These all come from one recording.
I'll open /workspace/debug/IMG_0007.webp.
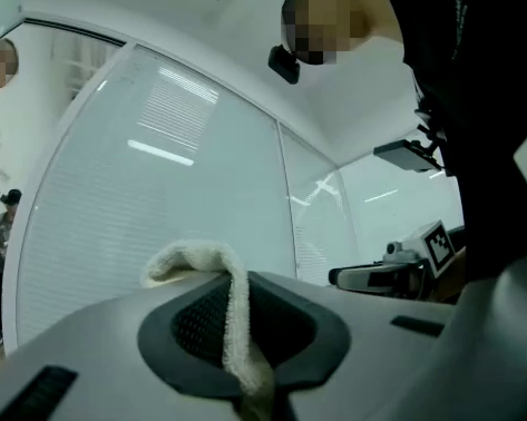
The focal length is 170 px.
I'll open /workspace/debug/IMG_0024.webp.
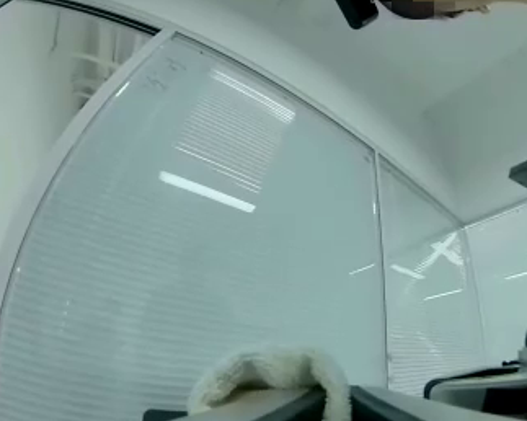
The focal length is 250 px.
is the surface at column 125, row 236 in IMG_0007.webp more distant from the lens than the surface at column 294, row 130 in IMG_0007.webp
No.
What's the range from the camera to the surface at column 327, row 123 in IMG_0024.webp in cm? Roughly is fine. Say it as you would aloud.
One hundred twenty-four centimetres.
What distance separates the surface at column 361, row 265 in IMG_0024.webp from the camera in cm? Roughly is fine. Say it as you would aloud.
Ninety-three centimetres.
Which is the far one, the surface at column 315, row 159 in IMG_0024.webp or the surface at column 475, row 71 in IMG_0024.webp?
The surface at column 475, row 71 in IMG_0024.webp.
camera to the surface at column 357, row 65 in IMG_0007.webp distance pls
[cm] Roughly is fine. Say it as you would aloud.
One hundred thirty-nine centimetres.
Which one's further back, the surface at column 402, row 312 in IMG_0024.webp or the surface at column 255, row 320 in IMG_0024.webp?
The surface at column 402, row 312 in IMG_0024.webp.
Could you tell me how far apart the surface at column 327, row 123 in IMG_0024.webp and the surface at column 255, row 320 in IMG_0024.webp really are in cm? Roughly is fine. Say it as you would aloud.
One hundred one centimetres.
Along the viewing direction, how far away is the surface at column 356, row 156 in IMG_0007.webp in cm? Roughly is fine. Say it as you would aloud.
One hundred ninety-five centimetres.
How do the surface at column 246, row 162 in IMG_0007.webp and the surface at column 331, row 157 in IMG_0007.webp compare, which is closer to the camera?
The surface at column 246, row 162 in IMG_0007.webp.
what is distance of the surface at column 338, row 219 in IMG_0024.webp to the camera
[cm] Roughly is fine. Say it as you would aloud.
Ninety-nine centimetres.
